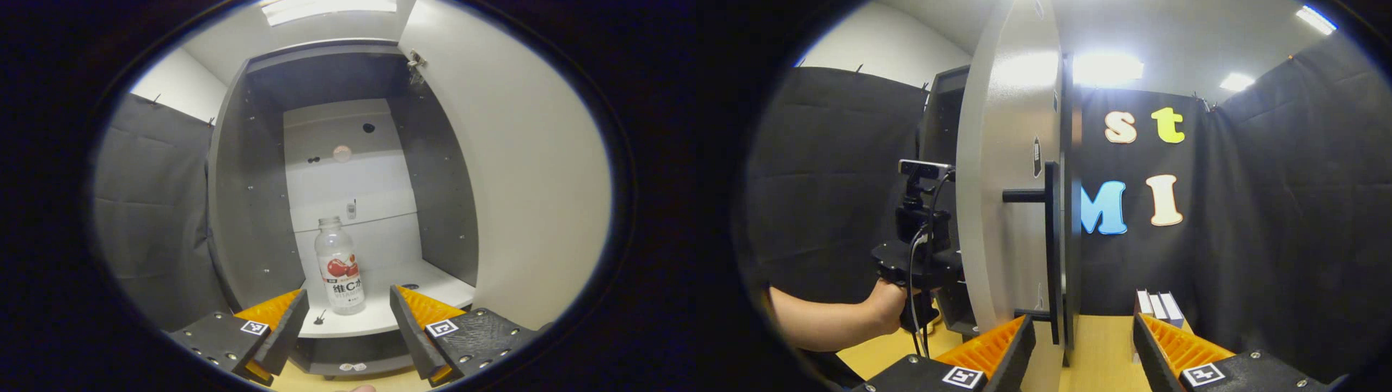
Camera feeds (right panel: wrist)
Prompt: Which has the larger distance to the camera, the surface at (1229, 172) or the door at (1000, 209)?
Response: the surface at (1229, 172)

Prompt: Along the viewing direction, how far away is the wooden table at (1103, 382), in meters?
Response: 0.388 m

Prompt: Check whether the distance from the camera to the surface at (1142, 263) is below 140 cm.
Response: yes

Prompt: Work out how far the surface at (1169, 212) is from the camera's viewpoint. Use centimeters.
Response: 96.1 cm

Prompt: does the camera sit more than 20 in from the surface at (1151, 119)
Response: yes

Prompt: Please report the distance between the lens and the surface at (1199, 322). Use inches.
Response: 27.9 in

